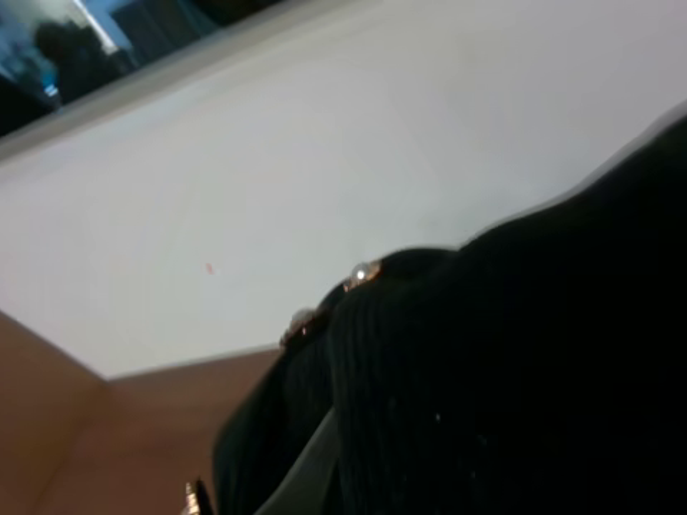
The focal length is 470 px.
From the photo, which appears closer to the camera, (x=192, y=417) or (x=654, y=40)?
(x=654, y=40)

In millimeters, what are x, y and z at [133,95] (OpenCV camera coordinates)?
(-194, -151, 451)

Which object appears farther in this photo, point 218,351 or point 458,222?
point 218,351

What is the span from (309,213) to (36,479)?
57.3 cm

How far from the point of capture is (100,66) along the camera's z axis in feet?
1.587

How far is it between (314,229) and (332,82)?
0.165 m

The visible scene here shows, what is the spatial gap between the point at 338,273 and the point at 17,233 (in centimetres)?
38.5

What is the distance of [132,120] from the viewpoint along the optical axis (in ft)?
1.486

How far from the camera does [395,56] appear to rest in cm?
36.6

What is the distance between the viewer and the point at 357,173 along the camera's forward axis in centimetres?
44.7

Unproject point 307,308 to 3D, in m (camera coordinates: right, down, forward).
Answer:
(-0.045, 0.065, 0.603)

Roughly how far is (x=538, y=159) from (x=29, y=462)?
776 millimetres

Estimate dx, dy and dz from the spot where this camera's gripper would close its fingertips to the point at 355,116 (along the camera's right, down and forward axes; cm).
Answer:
(0.3, -15.7, 31.2)

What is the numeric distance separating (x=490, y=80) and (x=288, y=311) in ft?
1.232

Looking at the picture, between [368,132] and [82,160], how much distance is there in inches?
11.65

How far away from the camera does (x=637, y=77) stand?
13.55 inches

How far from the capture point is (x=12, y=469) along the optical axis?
67.2 cm

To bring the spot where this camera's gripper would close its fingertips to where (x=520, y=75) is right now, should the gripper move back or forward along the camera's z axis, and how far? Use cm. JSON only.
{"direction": "forward", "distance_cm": 26.3}

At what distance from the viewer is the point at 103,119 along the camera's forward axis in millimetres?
461

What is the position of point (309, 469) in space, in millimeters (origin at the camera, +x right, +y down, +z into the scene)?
(-5, 31, 69)

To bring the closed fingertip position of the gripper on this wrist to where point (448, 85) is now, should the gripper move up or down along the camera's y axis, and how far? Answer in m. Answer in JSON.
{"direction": "up", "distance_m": 0.175}

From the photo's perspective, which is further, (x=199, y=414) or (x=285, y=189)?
(x=199, y=414)

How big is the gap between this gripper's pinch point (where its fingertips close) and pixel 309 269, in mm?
458

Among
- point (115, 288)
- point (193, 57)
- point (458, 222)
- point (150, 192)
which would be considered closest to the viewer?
point (193, 57)

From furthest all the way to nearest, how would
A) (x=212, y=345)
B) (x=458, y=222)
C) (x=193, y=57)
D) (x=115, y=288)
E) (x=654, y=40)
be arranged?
(x=212, y=345) > (x=115, y=288) > (x=458, y=222) > (x=193, y=57) > (x=654, y=40)

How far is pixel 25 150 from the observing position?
505mm

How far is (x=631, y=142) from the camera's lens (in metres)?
0.381
